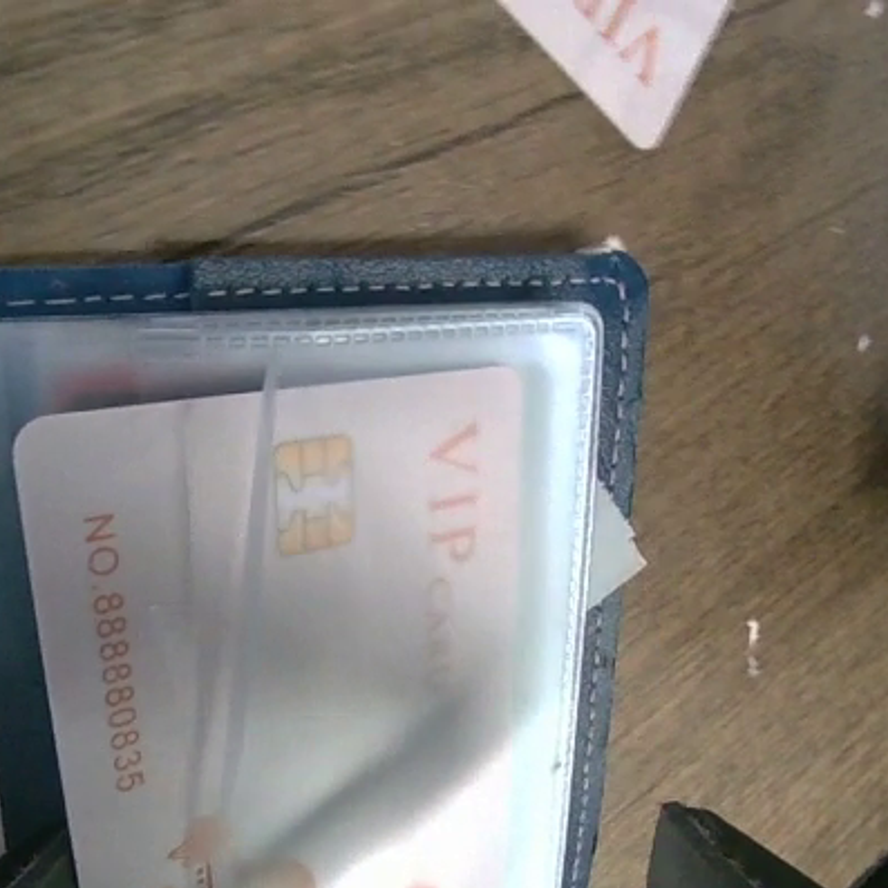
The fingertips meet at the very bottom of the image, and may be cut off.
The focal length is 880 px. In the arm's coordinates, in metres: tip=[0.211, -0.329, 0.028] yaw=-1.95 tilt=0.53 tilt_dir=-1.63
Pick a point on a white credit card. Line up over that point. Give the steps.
White credit card: pixel (287, 721)
Going straight down, the gripper lands at: (364, 842)
Error right in the picture ≈ -0.008 m
Error up in the picture ≈ 0.017 m
Picture right, in the arm's axes = (cos(yaw), sin(yaw)) = (cos(-1.95), sin(-1.95)) = (-0.370, -0.929)
Picture up, in the arm's axes = (-sin(yaw), cos(yaw)) = (0.929, -0.370)
Move = error right × picture right + error up × picture up = -0.008 × (-0.370, -0.929) + 0.017 × (0.929, -0.370) = (0.019, 0.001) m
Target = tip + move = (0.211, -0.329) + (0.019, 0.001) = (0.230, -0.328) m
Length of the move = √(0.019² + 0.001²) = 0.019 m
Lined up to begin with (within 0.02 m)? 0.019 < 0.02, so yes
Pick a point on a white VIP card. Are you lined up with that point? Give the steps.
White VIP card: pixel (634, 54)
Going straight down, the gripper lands at: (364, 842)
Error right in the picture ≈ 0.048 m
Error up in the picture ≈ 0.088 m
Picture right, in the arm's axes = (cos(yaw), sin(yaw)) = (cos(-1.95), sin(-1.95)) = (-0.370, -0.929)
Picture up, in the arm's axes = (-sin(yaw), cos(yaw)) = (0.929, -0.370)
Move = error right × picture right + error up × picture up = 0.048 × (-0.370, -0.929) + 0.088 × (0.929, -0.370) = (0.064, -0.077) m
Target = tip + move = (0.211, -0.329) + (0.064, -0.077) = (0.275, -0.406) m
Length of the move = √(0.064² + (-0.077)²) = 0.100 m
Lined up (within 0.02 m)? 0.100 ≥ 0.02, so no
